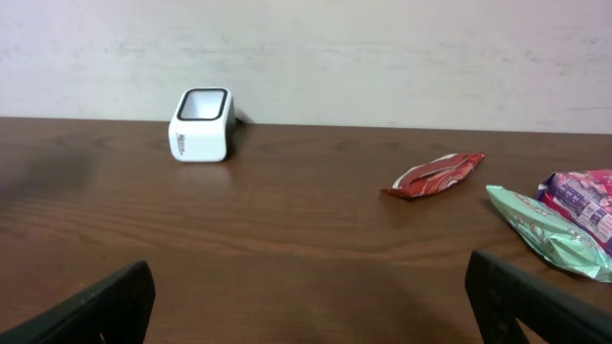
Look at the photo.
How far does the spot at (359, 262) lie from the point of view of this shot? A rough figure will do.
312 mm.

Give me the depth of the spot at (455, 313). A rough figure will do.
261 mm.

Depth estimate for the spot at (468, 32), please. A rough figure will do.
508 mm.

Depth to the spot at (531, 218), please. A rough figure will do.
309 mm.

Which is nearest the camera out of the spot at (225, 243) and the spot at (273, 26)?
The spot at (225, 243).

